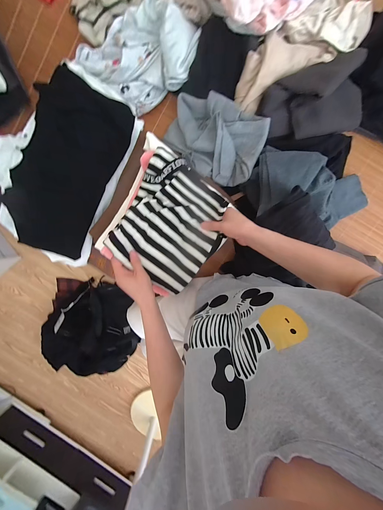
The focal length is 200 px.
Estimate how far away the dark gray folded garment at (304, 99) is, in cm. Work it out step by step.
Edges: (268, 139), (367, 51)
Actual span ≈ 31.1 cm
Span in pixels = √((367 - 268)² + (139 - 51)²) = 132 px
Depth = focal length × actual span / span in pixels = 200 × 31.1 / 132 = 47.1 cm
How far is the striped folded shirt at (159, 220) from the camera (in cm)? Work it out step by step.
Edges: (187, 165), (127, 268)
Actual span ≈ 27.6 cm
Span in pixels = √((187 - 127)² + (268 - 165)²) = 119 px
Depth = focal length × actual span / span in pixels = 200 × 27.6 / 119 = 46.4 cm
